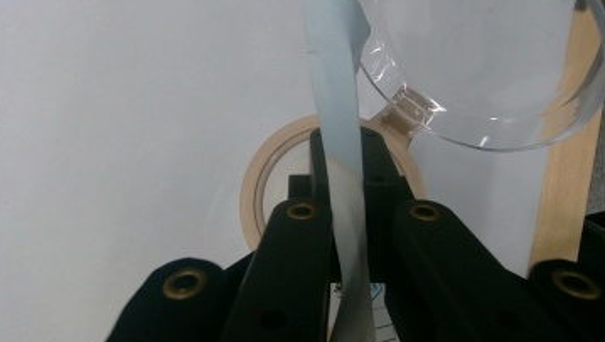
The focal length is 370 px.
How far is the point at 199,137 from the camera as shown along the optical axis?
25.7 centimetres

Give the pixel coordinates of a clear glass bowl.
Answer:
[501, 56]

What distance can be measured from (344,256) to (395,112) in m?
0.088

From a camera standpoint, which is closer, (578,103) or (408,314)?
(408,314)

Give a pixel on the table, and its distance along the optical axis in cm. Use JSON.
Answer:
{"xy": [88, 90], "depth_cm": 26.4}

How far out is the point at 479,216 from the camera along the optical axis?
0.804ft

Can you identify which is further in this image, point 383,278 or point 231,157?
point 231,157

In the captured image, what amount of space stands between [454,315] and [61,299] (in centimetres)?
26.7

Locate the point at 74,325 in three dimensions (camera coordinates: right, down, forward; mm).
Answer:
(-145, 99, 240)

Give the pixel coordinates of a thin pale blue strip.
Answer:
[336,132]

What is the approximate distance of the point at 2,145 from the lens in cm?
25.9

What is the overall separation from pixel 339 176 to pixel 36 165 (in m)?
0.251

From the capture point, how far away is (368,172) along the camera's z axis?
96 mm

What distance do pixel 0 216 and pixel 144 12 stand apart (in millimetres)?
171

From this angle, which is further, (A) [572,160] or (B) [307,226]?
(A) [572,160]

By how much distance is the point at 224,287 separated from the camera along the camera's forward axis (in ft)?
0.208

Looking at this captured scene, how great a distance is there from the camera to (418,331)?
68mm

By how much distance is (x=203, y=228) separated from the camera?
0.248 metres

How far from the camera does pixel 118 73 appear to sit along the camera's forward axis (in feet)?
0.871

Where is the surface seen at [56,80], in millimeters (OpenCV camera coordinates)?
(-175, -65, 266)
